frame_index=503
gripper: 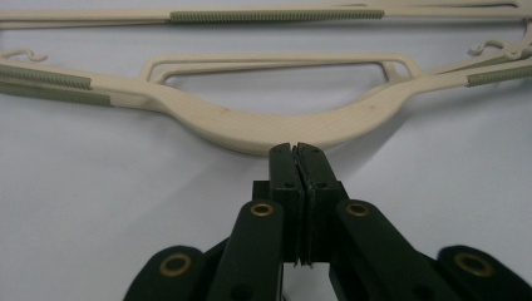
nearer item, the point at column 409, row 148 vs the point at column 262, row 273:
point at column 262, row 273
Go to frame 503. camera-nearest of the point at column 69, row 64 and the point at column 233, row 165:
point at column 233, row 165
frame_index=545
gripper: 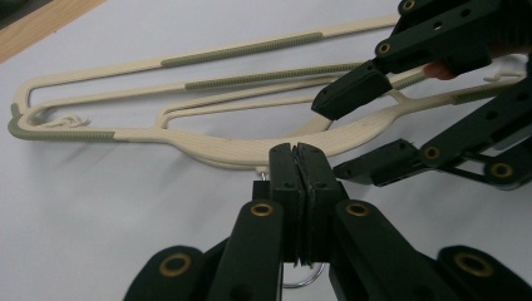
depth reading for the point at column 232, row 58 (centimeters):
24.9
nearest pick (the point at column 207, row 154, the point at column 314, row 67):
point at column 207, row 154
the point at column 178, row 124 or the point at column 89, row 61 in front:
point at column 178, row 124
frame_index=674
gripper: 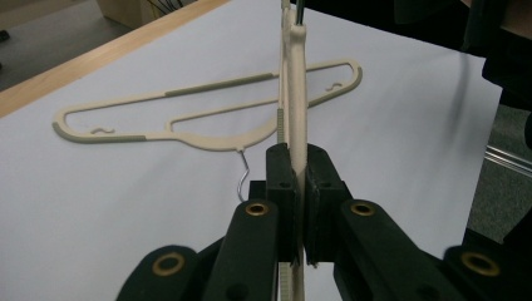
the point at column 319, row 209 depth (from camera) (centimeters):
7.9
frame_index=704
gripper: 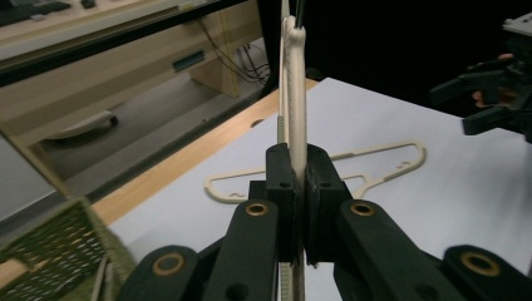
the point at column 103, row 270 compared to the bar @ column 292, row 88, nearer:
bar @ column 292, row 88
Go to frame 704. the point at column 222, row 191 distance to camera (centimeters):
48.3
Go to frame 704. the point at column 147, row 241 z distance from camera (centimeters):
42.3
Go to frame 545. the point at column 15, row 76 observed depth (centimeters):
25.7
